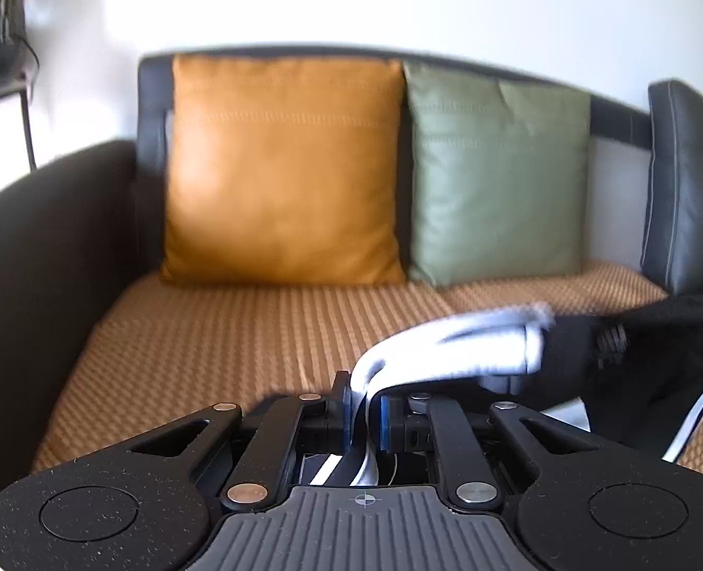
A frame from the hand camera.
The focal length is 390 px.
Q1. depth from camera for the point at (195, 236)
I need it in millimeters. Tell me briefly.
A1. The point at (195, 236) sits about 632 mm away.

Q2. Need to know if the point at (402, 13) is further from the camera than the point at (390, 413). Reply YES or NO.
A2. YES.

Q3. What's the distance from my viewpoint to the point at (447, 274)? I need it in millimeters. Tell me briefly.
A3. The camera is 733 mm from the point at (447, 274).

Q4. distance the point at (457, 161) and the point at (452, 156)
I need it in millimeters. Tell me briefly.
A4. Around 13 mm.

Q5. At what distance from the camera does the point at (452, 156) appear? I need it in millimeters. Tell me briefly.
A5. Around 662 mm.

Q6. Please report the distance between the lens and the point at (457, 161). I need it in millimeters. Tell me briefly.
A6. It's 664 mm away.

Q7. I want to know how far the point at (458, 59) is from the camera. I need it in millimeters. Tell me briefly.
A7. About 762 mm from the camera.

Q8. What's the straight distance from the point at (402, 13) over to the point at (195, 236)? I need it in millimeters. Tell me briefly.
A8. Best guess: 642 mm.

